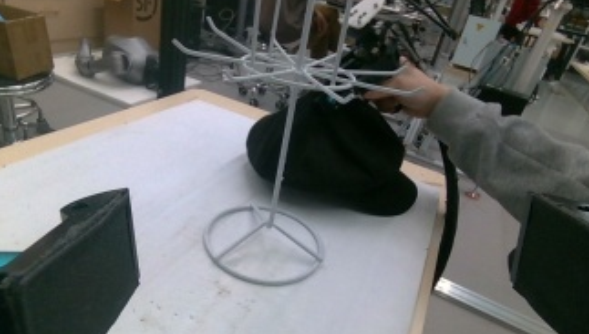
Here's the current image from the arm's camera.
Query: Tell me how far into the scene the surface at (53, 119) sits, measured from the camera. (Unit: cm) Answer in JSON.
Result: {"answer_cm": 207}
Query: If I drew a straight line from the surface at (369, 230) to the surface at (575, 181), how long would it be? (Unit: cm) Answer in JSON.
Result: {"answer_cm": 24}
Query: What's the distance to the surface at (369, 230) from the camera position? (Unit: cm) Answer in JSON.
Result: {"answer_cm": 53}
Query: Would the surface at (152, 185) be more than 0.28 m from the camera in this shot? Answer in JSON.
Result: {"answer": true}
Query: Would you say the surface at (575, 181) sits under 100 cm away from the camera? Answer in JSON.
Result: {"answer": true}
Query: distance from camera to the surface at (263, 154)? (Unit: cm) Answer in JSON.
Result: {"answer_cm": 55}
